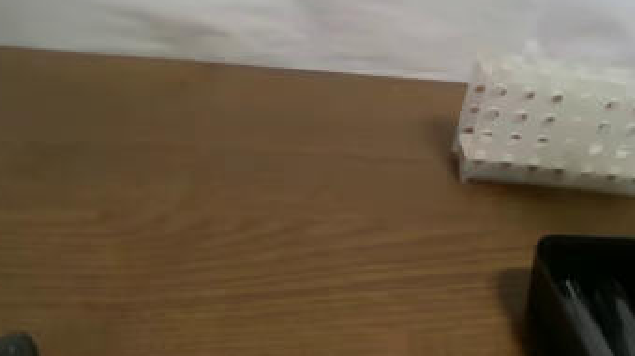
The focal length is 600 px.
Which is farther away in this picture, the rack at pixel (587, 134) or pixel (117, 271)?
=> The rack at pixel (587, 134)
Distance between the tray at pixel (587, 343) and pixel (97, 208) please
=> 30.6 cm
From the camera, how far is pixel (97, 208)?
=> 40.5 cm
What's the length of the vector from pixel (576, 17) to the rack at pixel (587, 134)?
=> 20.2 cm
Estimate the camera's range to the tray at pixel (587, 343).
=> 29.5 cm
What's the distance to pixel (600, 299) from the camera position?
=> 36.1 cm
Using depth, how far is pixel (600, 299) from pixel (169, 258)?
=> 26.2 cm
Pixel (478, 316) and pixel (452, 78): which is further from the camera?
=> Pixel (452, 78)
